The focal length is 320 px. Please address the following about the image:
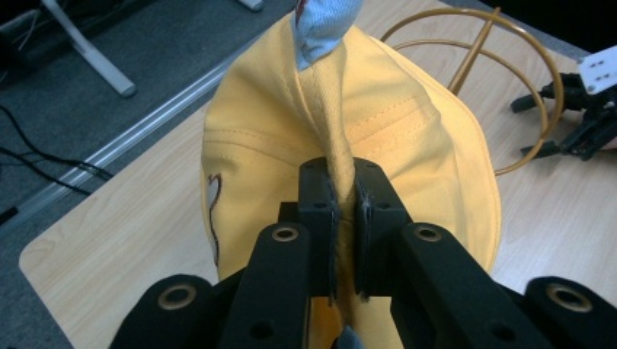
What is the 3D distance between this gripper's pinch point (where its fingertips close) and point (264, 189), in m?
0.035

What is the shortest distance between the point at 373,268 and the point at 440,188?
0.069 metres

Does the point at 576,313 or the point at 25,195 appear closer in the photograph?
the point at 576,313

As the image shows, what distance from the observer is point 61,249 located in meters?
0.415

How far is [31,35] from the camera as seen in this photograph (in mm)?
1530

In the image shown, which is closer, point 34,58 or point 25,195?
point 25,195

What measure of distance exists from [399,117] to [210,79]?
138.3cm

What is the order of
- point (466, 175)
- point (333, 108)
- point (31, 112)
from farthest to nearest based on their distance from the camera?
point (31, 112)
point (466, 175)
point (333, 108)

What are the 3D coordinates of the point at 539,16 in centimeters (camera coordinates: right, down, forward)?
(97.0, -66.6, 131.8)

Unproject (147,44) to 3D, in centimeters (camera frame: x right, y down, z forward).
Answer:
(-76.7, -62.3, 149.5)

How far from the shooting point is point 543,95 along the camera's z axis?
1.494 feet

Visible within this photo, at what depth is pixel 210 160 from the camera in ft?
0.493

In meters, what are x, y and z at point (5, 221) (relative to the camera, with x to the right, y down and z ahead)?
(-1.067, 0.165, 1.104)

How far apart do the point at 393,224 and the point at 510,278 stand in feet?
1.270

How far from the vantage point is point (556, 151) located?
1.356ft

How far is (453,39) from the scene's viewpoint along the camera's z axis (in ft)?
1.859

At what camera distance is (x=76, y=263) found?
0.405m

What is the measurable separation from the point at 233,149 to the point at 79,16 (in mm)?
2016

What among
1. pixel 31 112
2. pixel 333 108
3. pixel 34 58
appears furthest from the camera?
pixel 34 58

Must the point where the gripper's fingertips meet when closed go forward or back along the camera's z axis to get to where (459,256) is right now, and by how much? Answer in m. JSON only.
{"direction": "back", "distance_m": 0.048}

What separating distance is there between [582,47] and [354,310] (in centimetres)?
173.0

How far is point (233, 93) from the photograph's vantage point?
0.474 ft

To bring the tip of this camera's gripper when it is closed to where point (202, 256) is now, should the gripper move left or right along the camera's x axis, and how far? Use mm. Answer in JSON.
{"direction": "left", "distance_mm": 145}

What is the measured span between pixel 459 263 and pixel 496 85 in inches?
21.93

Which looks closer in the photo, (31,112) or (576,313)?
(576,313)

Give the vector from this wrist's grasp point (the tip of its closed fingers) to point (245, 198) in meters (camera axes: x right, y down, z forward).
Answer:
(-0.036, 0.003, 0.020)

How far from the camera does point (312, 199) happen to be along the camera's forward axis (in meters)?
0.084
